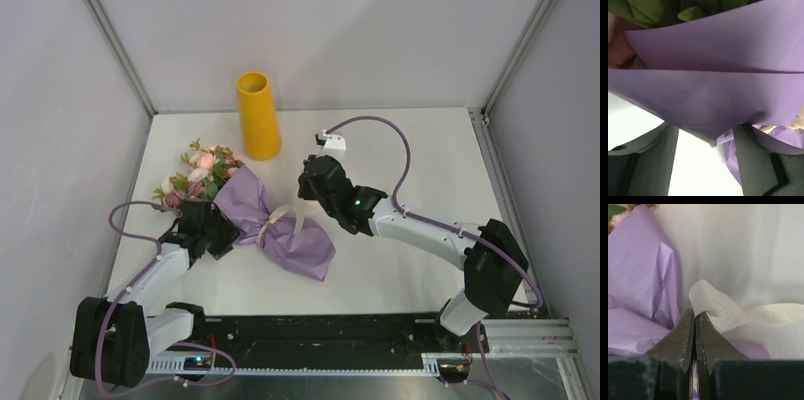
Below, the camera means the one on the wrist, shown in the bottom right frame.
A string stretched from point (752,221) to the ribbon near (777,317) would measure 0.143m.
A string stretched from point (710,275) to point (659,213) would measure 0.151m.
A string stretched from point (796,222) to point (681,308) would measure 0.197m.
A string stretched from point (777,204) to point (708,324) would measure 0.294m.
